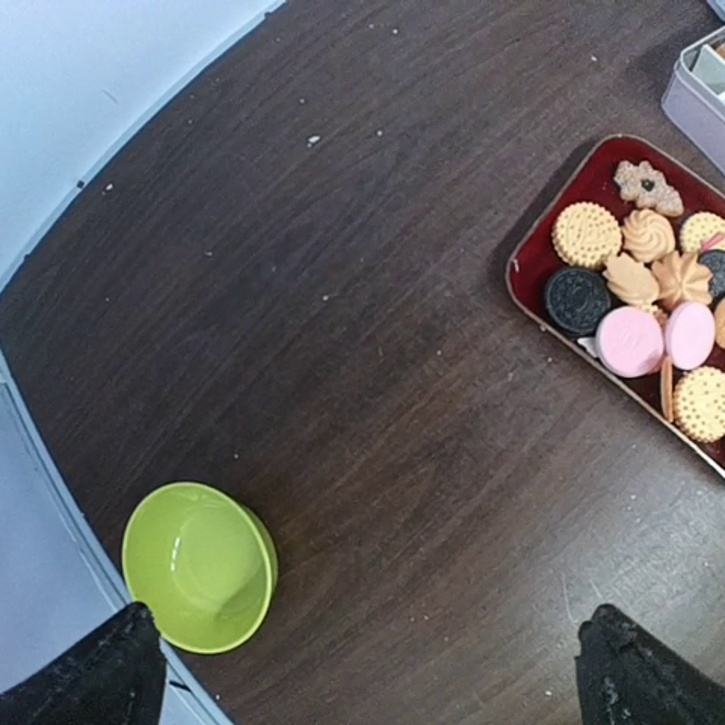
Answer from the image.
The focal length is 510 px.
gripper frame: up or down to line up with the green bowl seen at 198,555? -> down
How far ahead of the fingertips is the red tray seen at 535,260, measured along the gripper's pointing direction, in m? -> 0.265 m
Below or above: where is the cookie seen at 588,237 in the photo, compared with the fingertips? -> above
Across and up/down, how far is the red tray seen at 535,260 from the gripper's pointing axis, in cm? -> right by 11.0 cm; up by 2.6 cm
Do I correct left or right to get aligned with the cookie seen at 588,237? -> right
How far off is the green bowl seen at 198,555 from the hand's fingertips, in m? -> 0.280 m
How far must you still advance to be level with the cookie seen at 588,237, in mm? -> 260 mm
